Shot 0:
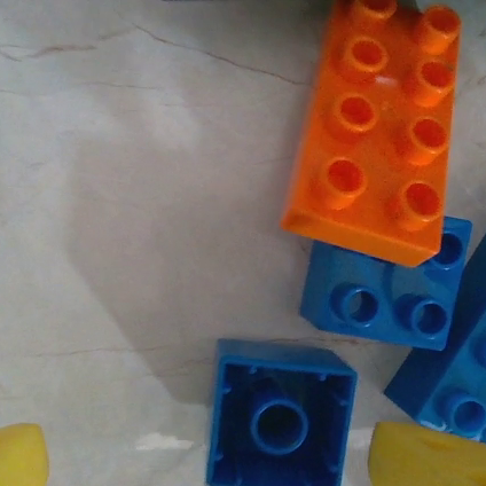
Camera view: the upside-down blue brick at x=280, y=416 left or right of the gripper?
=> right
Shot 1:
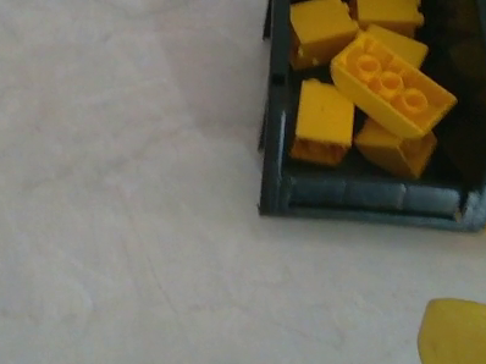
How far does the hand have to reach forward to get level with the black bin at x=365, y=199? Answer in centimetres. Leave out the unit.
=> 15.3
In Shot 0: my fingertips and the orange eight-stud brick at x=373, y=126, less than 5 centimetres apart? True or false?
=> False.
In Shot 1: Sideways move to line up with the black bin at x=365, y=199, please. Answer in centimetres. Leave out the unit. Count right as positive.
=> 10.4
